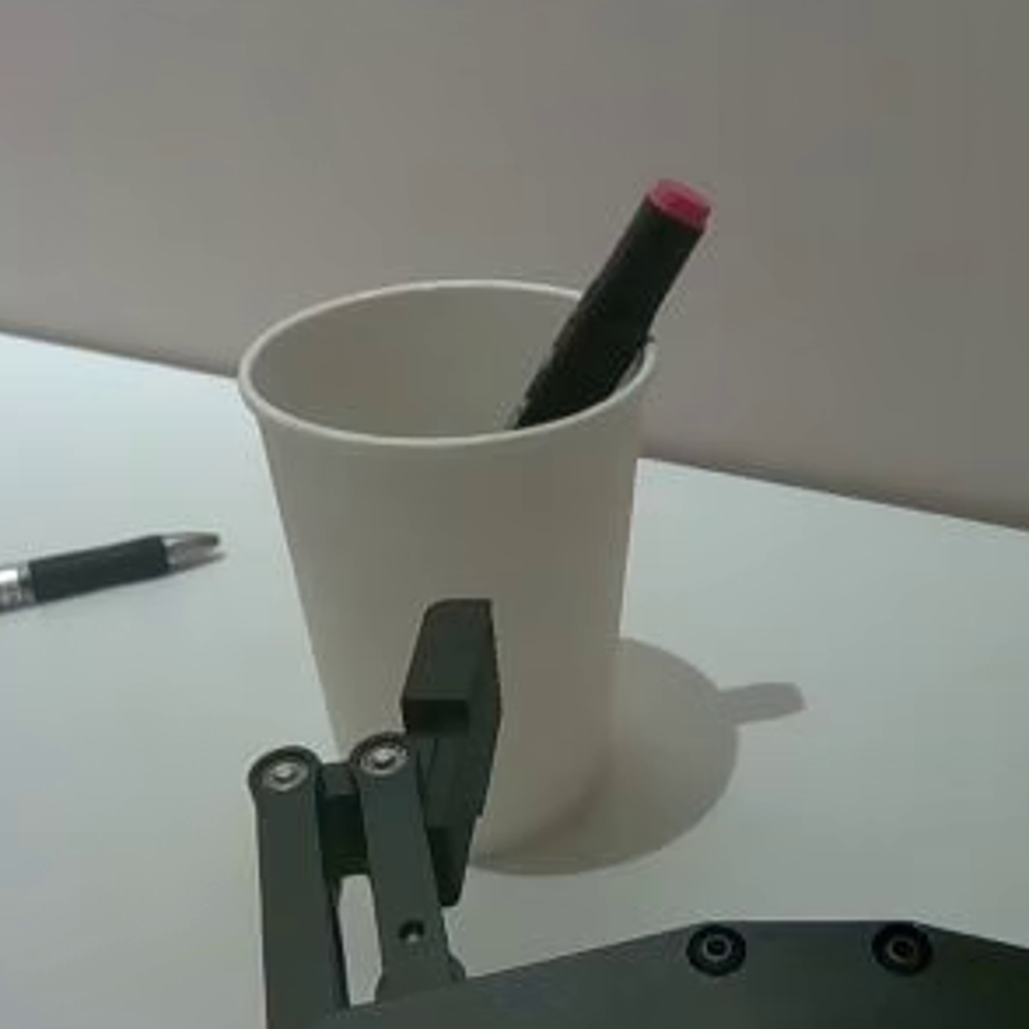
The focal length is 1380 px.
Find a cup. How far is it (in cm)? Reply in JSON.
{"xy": [421, 502], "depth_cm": 25.9}
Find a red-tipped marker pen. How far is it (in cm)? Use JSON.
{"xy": [600, 344], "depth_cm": 29.4}
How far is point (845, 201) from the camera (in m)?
0.44
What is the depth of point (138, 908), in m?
0.30
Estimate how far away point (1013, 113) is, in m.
0.41
